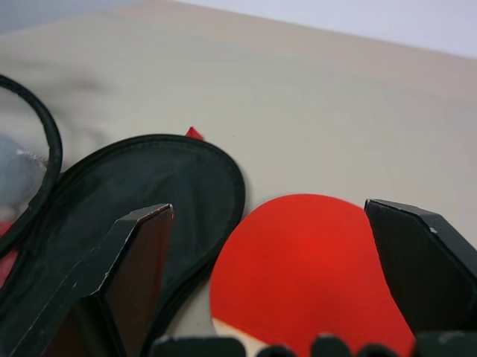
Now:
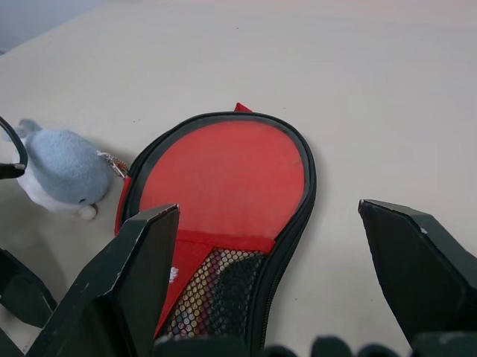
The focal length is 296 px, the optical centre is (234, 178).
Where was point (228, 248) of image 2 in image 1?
hidden
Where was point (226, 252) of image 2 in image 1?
hidden
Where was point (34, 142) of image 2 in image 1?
out of view
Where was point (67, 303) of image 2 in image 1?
on the gripper
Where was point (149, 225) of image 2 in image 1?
on the gripper
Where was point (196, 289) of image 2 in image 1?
hidden
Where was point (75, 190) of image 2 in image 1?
out of view
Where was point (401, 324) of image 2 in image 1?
on the gripper
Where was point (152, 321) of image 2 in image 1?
on the gripper
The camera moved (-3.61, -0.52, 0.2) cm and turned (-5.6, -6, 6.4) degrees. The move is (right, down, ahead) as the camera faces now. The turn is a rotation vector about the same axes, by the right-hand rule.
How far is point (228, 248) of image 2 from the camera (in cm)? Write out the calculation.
Match in image 1: hidden, so can't triangulate
Depth by eye ~ 20.3 cm
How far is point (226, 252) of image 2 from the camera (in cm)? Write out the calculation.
Match in image 1: hidden, so can't triangulate
Depth by eye ~ 20.1 cm
